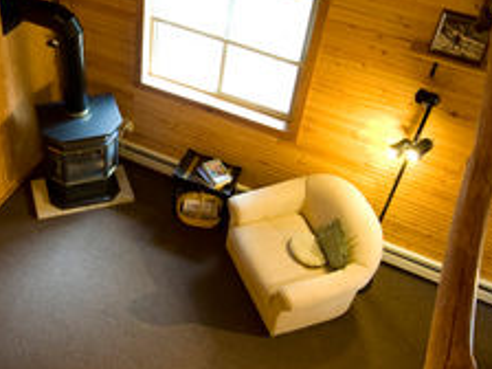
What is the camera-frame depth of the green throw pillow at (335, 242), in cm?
418.4
